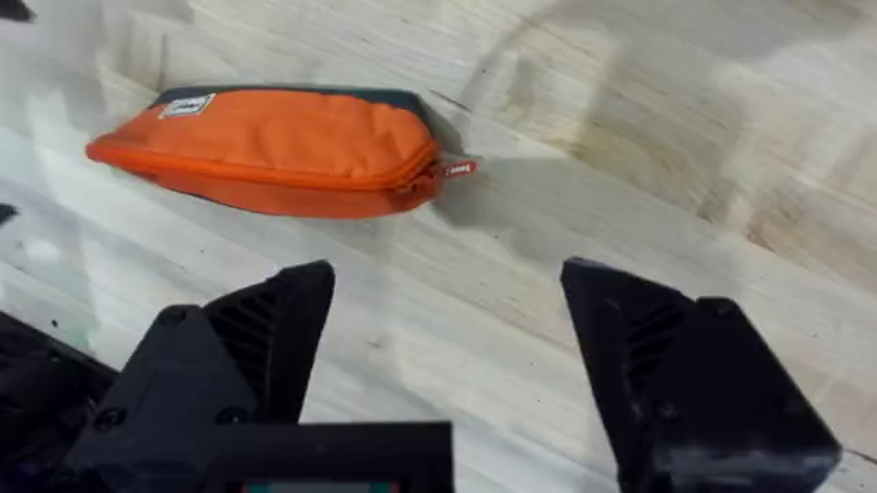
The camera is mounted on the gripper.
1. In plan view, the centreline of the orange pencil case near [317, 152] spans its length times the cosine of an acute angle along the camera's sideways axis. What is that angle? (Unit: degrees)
0°
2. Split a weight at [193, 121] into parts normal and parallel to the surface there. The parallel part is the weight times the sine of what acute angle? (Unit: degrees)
64°
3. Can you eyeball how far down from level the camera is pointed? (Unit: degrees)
66°
